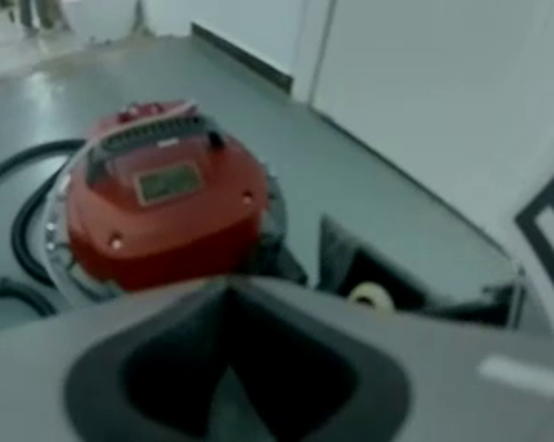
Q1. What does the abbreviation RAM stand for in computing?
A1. Random access memory

Q2. the vacuum at pixel (167, 205) or the spot at pixel (251, 126) nearer to camera
A2. vacuum at pixel (167, 205)

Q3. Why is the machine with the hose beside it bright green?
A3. It isn't green; it's red.

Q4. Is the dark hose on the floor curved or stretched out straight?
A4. Curved

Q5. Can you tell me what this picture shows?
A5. A rounded machine that looks like a vacuum cleaner sits on a smooth grey floor near a white wall, with part of a grey and black gripper in the foreground.

